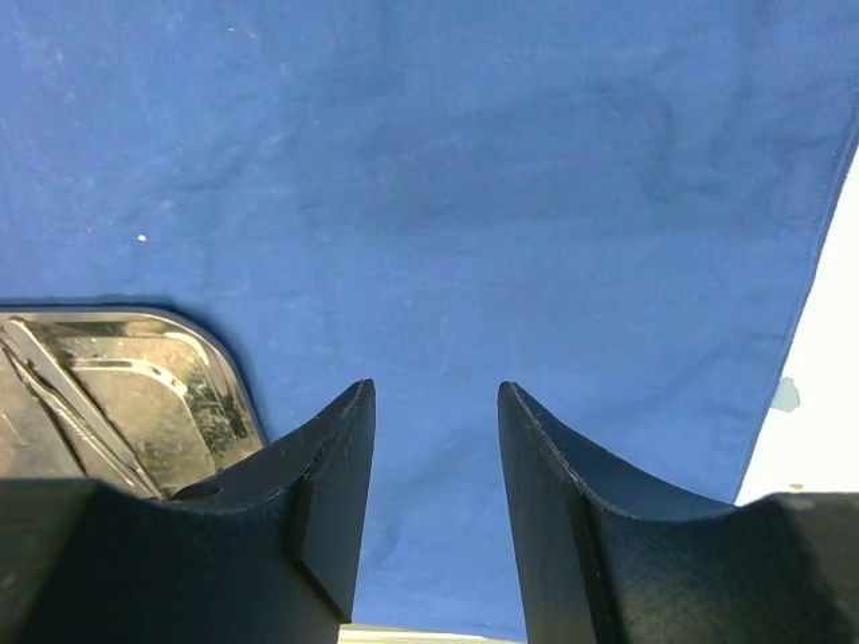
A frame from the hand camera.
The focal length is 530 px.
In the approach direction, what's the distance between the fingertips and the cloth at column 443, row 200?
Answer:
7.2 cm
